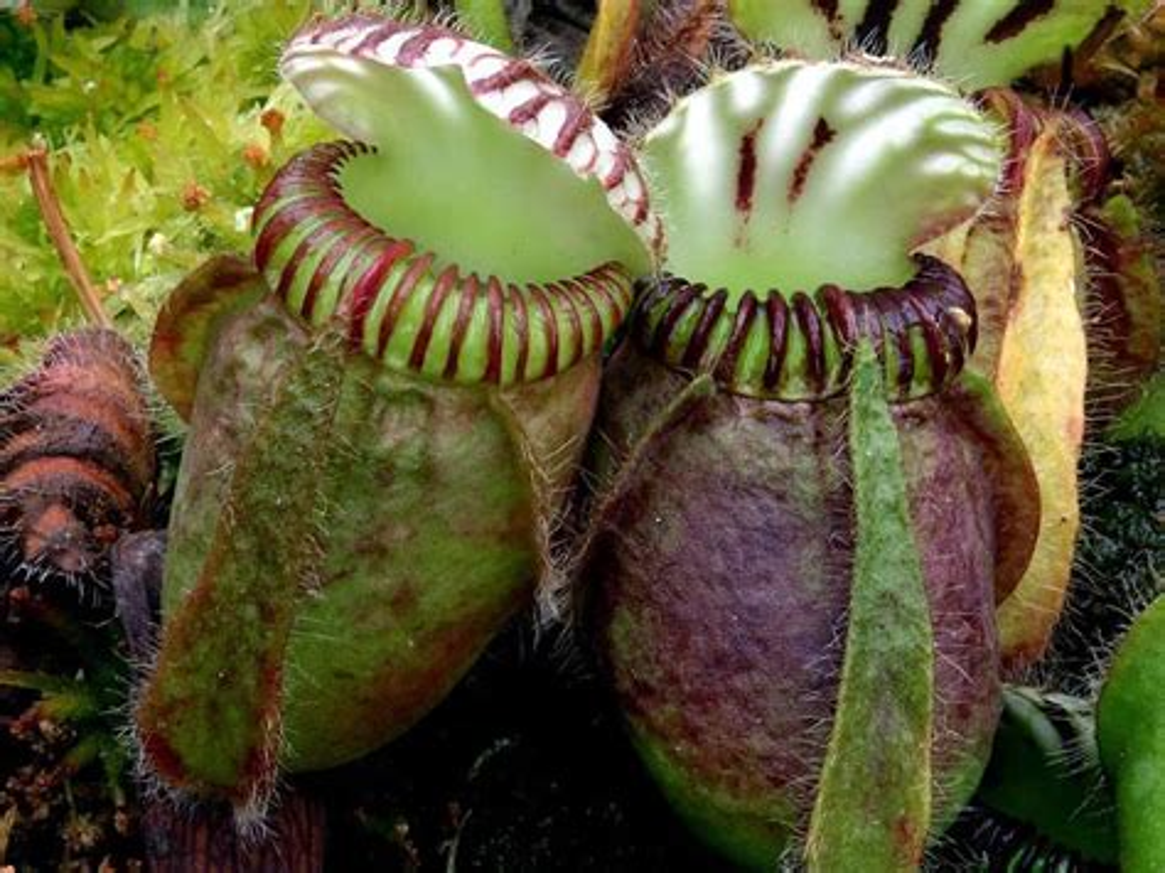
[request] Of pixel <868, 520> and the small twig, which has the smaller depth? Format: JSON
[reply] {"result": "pixel <868, 520>"}
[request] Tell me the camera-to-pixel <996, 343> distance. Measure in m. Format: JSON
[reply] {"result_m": 0.136}
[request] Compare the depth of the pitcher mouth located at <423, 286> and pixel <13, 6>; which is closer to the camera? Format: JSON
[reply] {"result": "pitcher mouth located at <423, 286>"}
